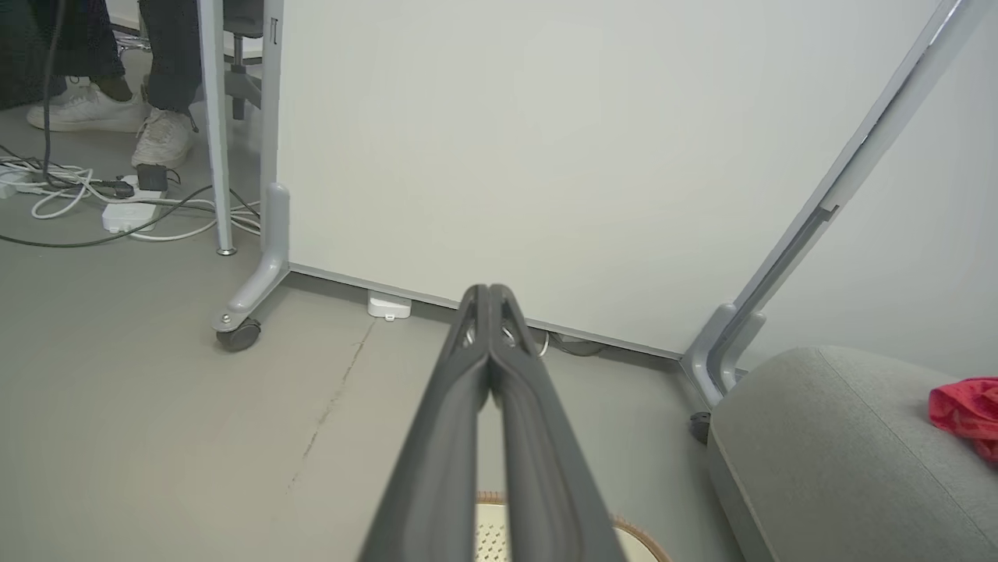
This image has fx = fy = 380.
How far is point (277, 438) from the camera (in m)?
0.56
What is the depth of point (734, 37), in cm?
57.4
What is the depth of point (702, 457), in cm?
76.3
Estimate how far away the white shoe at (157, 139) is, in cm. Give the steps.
True size ≈ 14.9 cm
Edges: (140, 134), (188, 150)
Size in pixels = √((188 - 140)² + (150 - 134)²) = 51 px
Distance from the camera = focal length · true size / size in pixels = 380 · 14.9 / 51 = 111.0 cm
